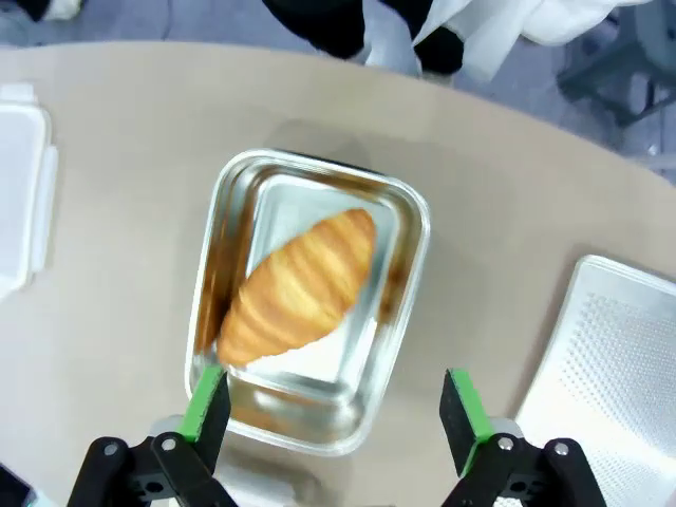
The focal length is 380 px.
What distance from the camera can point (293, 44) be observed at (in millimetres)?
1060

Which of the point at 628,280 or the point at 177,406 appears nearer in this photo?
the point at 628,280

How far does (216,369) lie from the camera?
123 millimetres

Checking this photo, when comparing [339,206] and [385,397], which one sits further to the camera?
[385,397]

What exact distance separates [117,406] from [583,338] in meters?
0.43

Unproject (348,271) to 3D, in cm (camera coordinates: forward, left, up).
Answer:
(23.5, -0.6, -0.7)

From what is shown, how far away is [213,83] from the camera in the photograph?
0.825 feet

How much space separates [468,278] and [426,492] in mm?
209

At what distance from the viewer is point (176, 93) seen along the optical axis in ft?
0.84

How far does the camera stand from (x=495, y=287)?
265 mm

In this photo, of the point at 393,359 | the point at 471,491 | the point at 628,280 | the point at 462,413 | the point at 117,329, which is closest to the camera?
the point at 471,491

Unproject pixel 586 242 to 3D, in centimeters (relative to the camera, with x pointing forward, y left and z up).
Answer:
(25.1, -19.0, 1.4)

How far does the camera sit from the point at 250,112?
25.4cm

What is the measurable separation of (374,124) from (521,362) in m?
0.21

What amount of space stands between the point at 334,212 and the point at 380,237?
3.6 centimetres

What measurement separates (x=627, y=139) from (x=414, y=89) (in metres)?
1.26

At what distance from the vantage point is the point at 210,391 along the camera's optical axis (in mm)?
112

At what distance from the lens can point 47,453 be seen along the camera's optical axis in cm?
34.9

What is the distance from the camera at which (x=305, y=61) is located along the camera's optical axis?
0.798 ft

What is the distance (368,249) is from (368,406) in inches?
3.97

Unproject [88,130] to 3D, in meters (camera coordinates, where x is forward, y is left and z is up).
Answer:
(0.267, 0.216, 0.112)

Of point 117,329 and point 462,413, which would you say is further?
point 117,329

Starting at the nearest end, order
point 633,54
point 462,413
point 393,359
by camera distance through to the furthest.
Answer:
point 462,413
point 393,359
point 633,54
